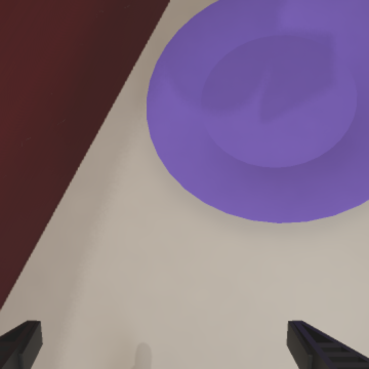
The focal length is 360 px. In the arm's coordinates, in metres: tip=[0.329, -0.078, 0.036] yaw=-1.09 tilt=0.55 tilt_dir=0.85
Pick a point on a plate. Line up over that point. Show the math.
Plate: pixel (289, 106)
Going straight down, the gripper lands at: (202, 315)
Gap right in the picture: about 0.072 m
Gap up in the picture: about 0.149 m
Picture right, in the arm's axes = (cos(yaw), sin(yaw)) = (cos(-1.09), sin(-1.09)) = (0.462, -0.887)
Picture up, in the arm's axes = (-sin(yaw), cos(yaw)) = (0.887, 0.462)
Move = gap right * picture right + gap up * picture up = 0.072 * (0.462, -0.887) + 0.149 * (0.887, 0.462) = (0.165, 0.005) m
New position = tip + move = (0.329, -0.078) + (0.165, 0.005) = (0.494, -0.073) m
Length of the move = sqrt(0.165^2 + 0.005^2) = 0.165 m
Lined up before the move (within 0.02 m)? 0.165 >= 0.02, so no
